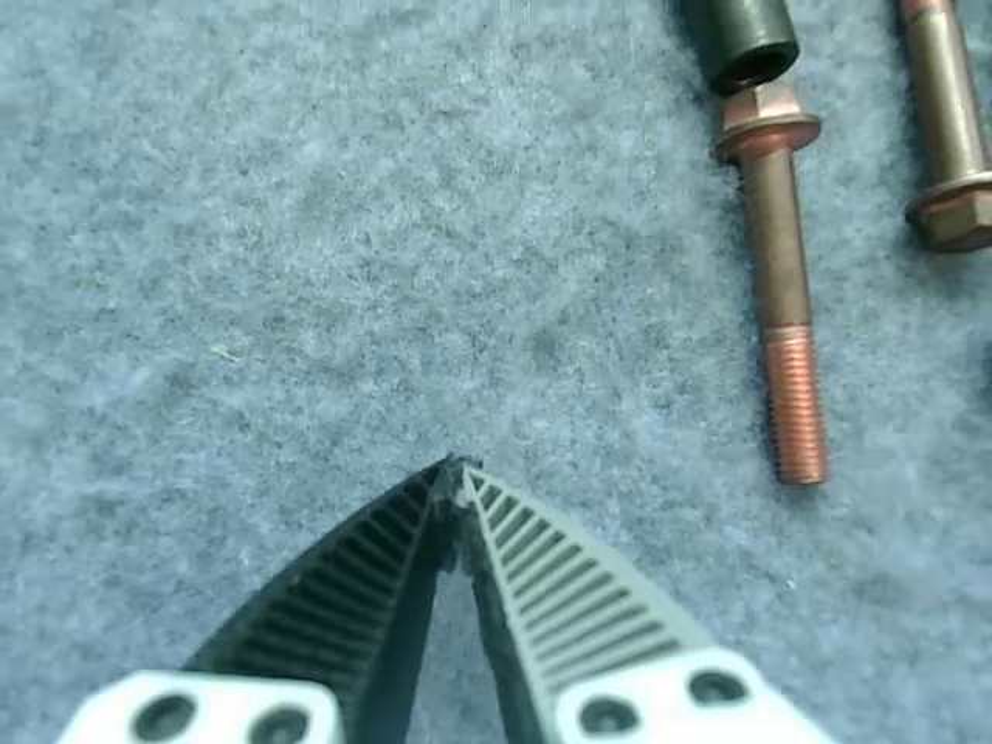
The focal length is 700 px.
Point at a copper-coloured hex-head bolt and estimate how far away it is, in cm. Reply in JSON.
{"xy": [766, 123], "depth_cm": 13.0}
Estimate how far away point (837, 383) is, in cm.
13.9
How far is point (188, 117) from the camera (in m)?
0.154
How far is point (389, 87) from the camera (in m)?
0.151
